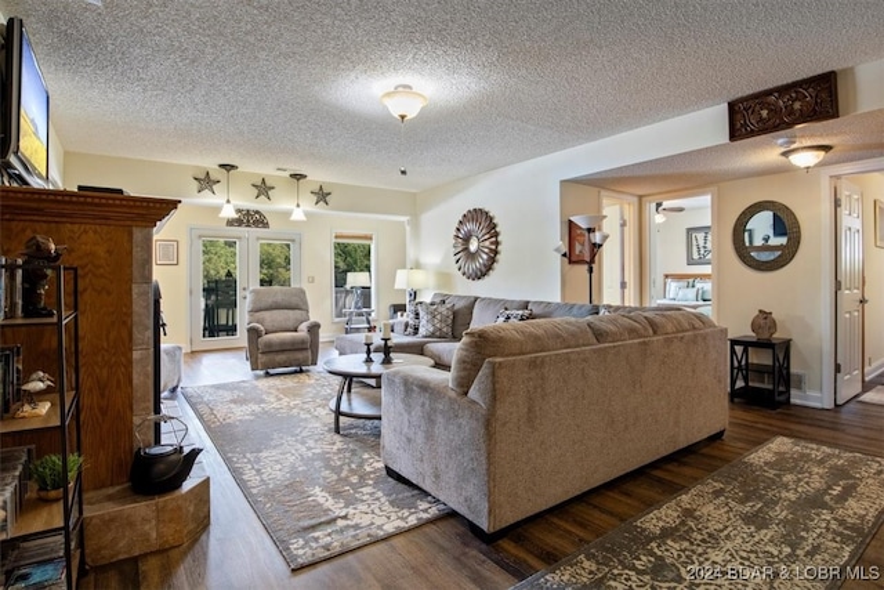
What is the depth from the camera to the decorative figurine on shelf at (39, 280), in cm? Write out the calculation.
Edge pixels: (46, 236), (32, 317)
Real size parallel to the image plane ≈ 28.8 cm
Size in pixels = sqrt((46 - 32)^2 + (317 - 236)^2) = 82 px
Focal length ≈ 470 px
Depth = focal length * real size / size in pixels = 470 * 28.8 / 82 = 165.1 cm
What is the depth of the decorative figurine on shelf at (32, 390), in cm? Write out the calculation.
Edge pixels: (41, 370), (31, 417)
Real size parallel to the image plane ≈ 16.3 cm
Size in pixels = sqrt((41 - 31)^2 + (417 - 370)^2) = 48 px
Depth = focal length * real size / size in pixels = 470 * 16.3 / 48 = 159.6 cm
